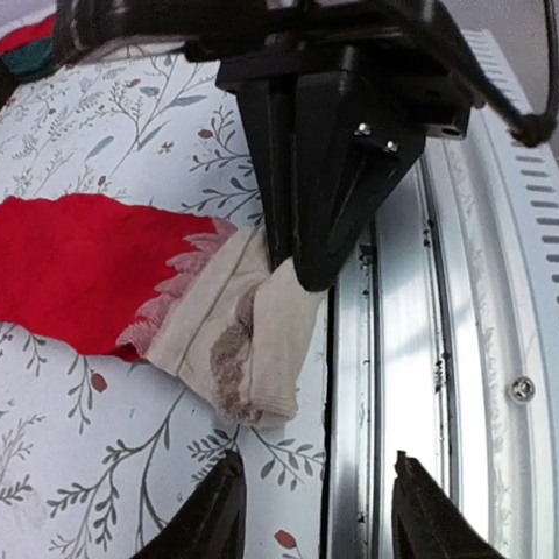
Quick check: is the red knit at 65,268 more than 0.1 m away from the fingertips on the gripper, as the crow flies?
Yes
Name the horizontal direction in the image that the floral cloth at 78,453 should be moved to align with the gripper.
Right
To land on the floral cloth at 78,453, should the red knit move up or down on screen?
Down
